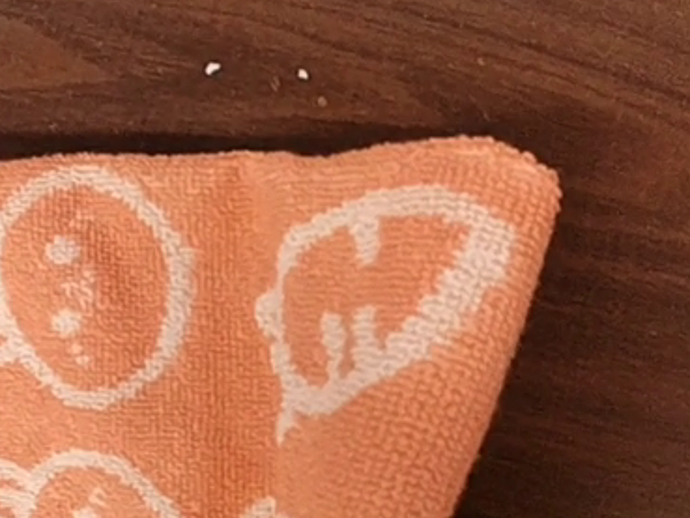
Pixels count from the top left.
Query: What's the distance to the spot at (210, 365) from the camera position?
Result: Roughly 119 mm from the viewpoint.
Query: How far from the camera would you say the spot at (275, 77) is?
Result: About 141 mm from the camera.
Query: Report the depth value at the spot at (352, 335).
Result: That's 92 mm.
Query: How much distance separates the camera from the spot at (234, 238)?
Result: I'd say 119 mm.
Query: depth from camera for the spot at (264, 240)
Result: Roughly 114 mm.
